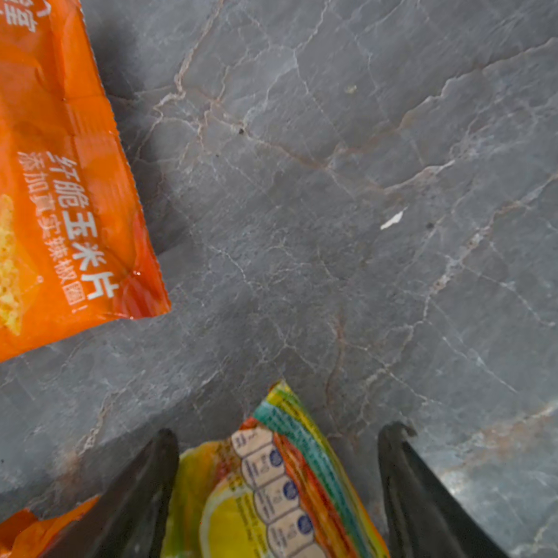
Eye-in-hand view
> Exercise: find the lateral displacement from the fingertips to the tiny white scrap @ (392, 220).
About 4.2 cm to the right.
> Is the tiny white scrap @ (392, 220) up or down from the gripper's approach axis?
It's up.
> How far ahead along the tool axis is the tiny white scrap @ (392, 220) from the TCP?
Approx. 4.3 cm.
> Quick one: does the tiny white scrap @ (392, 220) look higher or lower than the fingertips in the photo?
The tiny white scrap @ (392, 220) is higher in the photo.
